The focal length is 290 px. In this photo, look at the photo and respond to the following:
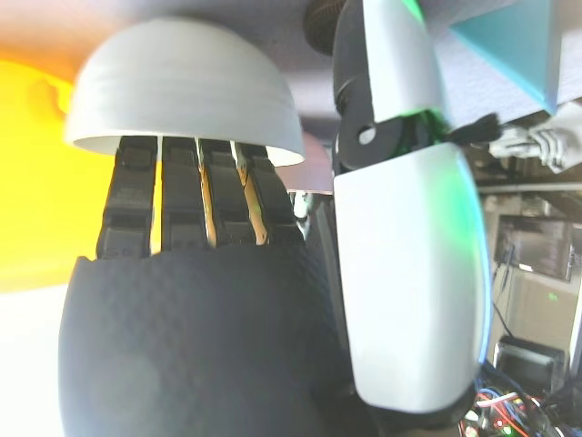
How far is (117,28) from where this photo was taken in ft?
0.466

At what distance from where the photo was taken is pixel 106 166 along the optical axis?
0.685 feet
